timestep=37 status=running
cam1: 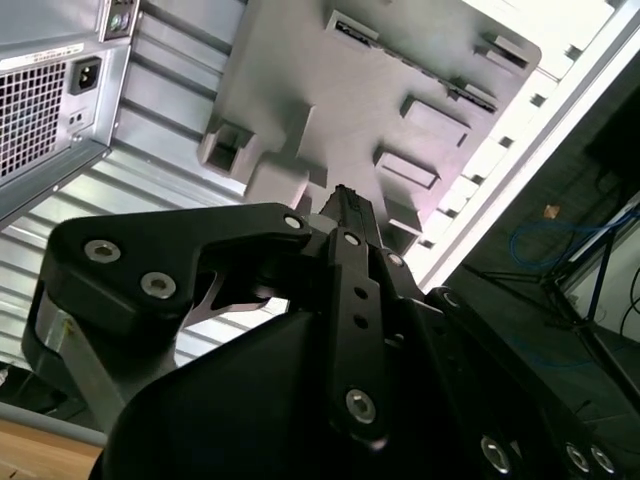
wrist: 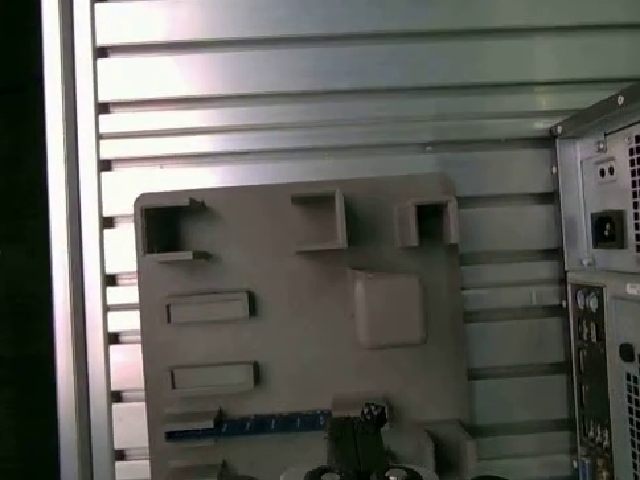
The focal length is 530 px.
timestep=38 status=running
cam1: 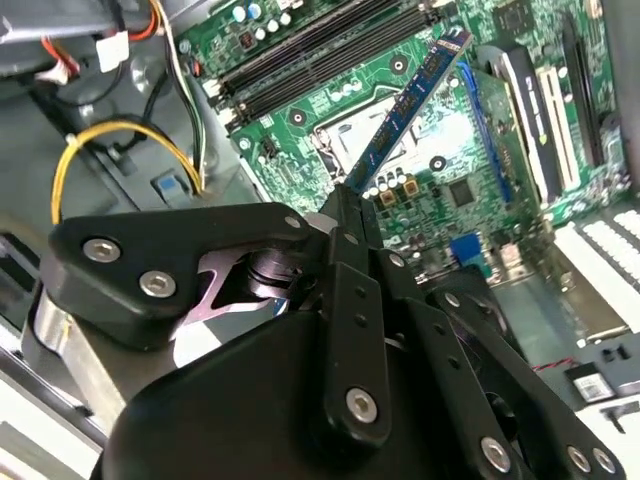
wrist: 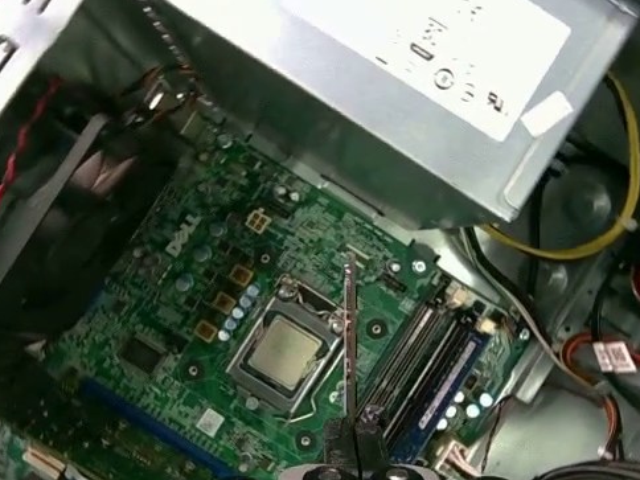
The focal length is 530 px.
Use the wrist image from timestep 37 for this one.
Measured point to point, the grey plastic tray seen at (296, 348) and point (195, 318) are 0.07 m apart.
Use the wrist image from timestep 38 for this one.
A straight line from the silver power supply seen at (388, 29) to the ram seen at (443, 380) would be 0.20 m long.
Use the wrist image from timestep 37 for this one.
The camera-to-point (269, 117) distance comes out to 0.36 m.
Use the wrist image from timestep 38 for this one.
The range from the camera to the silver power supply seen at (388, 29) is 0.16 m.
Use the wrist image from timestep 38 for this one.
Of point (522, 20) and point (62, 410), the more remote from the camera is point (62, 410).
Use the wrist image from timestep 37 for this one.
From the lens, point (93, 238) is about 0.36 m away.
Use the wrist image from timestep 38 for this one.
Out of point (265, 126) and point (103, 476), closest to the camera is point (103, 476).
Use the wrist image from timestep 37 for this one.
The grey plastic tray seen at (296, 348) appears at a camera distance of 0.35 m.
